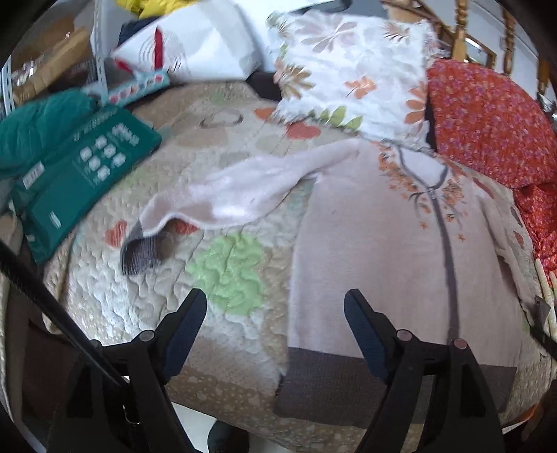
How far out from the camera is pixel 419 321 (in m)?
0.187

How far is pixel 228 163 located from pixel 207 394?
339mm

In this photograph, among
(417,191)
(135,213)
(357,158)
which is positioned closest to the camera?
(135,213)

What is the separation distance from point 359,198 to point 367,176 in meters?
0.071

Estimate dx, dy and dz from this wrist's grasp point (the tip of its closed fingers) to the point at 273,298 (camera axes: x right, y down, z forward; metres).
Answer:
(-0.002, 0.029, 0.074)

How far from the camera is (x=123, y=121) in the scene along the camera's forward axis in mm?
313

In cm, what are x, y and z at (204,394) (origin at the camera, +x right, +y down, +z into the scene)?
(-6.9, 15.6, 15.6)

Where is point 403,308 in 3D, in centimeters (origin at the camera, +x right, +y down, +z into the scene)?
(14.5, 8.4, 19.9)

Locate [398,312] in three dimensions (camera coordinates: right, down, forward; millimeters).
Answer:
(136, 87, 198)

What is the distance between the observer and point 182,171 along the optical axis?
0.325 metres

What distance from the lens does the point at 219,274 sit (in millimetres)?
216

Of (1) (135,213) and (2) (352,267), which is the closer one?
(2) (352,267)

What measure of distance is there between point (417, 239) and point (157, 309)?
346 mm

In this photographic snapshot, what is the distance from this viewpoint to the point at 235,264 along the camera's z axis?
0.737 feet

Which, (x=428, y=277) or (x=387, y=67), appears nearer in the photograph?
(x=428, y=277)

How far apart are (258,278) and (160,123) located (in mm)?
452

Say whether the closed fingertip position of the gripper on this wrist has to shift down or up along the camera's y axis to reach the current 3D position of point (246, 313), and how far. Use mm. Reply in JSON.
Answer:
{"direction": "down", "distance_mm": 42}

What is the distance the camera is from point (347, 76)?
1.306 ft

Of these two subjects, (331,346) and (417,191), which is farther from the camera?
(417,191)

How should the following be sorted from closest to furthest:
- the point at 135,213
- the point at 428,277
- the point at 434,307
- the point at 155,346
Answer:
1. the point at 155,346
2. the point at 434,307
3. the point at 428,277
4. the point at 135,213

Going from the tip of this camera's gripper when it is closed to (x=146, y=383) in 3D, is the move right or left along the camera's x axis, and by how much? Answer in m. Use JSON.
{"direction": "left", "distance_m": 0.040}

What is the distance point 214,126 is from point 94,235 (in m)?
0.347

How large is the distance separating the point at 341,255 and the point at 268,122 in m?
0.374

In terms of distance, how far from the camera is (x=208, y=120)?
455mm

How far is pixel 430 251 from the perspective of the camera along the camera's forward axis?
0.250 metres

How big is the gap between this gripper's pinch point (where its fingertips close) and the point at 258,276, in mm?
90

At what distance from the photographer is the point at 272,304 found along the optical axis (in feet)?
0.660
